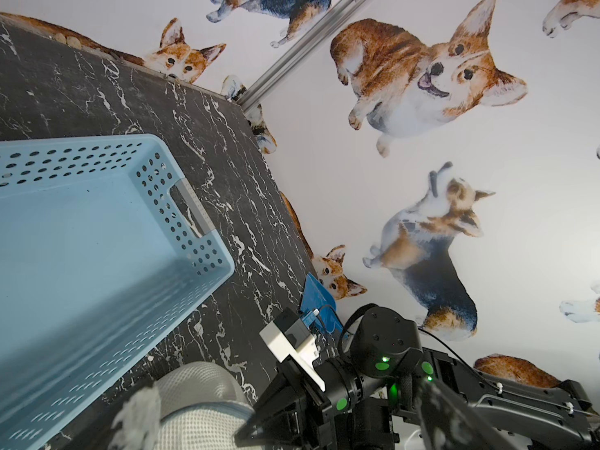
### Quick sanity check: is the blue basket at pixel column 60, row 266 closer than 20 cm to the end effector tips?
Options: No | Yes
No

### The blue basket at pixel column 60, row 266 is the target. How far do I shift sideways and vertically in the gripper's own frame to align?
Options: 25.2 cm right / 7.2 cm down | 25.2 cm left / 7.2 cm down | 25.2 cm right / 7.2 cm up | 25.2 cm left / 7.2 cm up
25.2 cm left / 7.2 cm down

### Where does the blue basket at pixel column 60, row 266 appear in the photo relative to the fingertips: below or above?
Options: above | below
above

